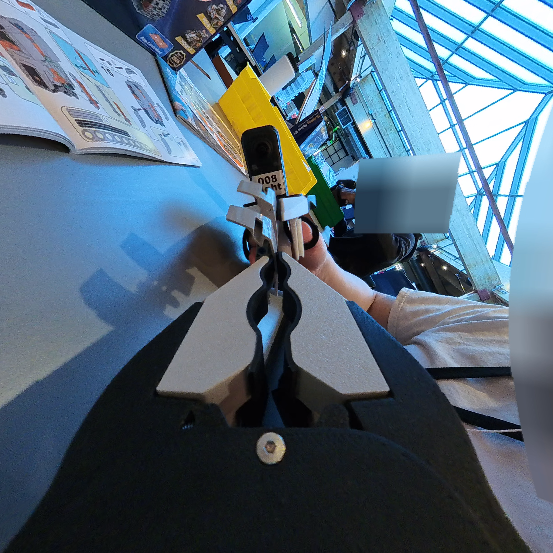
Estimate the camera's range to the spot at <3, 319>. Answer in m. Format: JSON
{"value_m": 0.098}
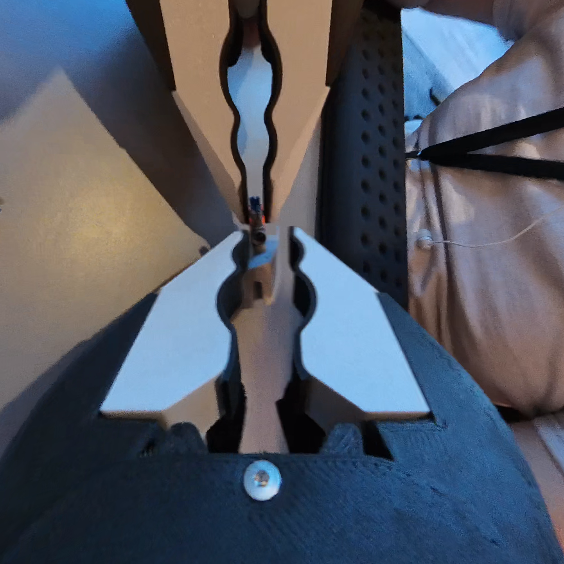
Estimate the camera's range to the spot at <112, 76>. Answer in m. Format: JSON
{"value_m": 0.143}
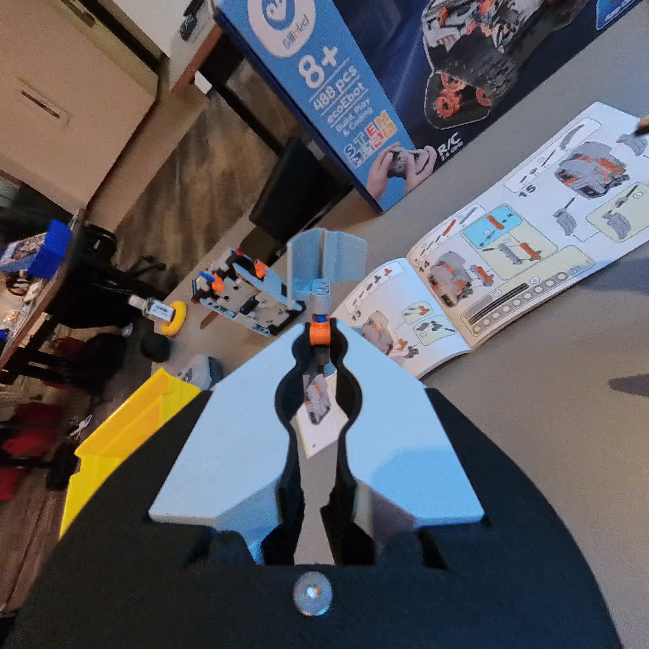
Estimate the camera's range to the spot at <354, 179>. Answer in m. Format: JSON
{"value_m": 0.359}
